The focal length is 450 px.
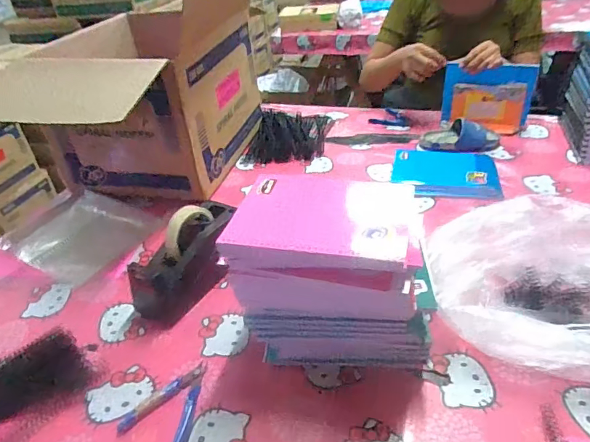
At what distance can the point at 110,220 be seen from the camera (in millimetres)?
927

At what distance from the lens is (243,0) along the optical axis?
1.059 metres

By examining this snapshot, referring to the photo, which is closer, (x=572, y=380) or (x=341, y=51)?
(x=572, y=380)

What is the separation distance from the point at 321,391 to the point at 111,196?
2.118ft

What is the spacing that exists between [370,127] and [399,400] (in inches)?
31.65

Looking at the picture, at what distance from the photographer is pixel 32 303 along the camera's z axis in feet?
2.444

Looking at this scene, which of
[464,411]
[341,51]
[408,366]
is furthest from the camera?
[341,51]

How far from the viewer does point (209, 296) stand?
71.2 centimetres

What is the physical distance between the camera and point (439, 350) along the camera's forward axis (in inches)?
23.84

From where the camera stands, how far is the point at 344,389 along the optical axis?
22.56 inches

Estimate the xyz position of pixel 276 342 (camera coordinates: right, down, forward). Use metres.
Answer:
(-0.024, 0.158, 0.592)

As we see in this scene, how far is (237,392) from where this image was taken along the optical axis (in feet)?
1.887

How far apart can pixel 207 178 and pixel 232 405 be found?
51.4 cm

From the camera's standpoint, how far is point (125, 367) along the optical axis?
621mm

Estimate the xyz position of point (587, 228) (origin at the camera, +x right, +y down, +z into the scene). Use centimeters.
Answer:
(39.4, 1.0, 61.1)

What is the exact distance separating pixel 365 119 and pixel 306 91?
1.495 metres

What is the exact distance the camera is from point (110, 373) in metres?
0.613

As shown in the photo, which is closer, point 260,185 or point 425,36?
point 260,185

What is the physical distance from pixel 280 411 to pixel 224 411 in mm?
69

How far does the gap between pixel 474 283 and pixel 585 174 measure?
1.677ft

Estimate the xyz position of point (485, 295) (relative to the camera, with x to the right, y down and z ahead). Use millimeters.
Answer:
(259, 101, 618)

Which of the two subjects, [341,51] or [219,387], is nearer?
[219,387]

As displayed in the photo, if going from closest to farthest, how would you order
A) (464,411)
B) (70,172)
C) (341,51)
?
1. (464,411)
2. (70,172)
3. (341,51)
